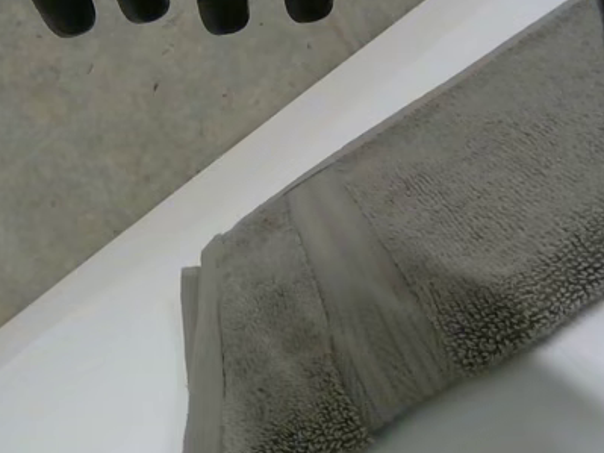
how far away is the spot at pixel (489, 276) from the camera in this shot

20.7 cm.

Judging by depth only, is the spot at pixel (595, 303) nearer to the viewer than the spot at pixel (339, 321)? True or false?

True.

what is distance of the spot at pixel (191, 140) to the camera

64.1 cm.

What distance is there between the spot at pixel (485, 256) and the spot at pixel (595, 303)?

4.1 cm.

